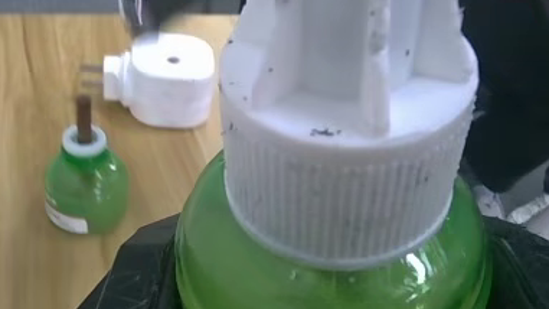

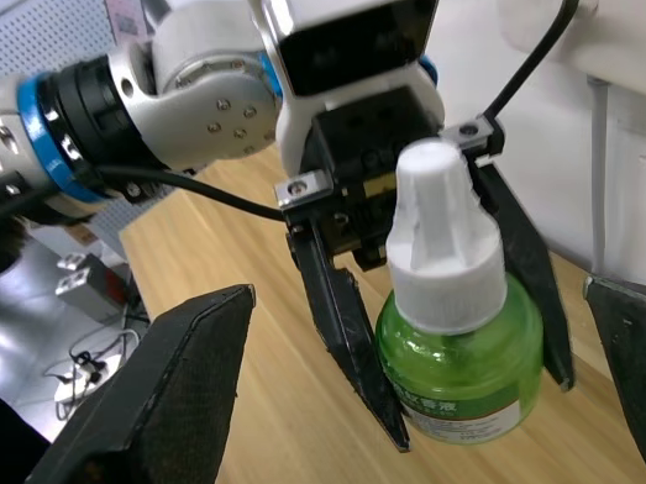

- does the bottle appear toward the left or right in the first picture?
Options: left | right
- left
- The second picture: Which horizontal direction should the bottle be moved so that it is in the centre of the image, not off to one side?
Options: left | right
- left
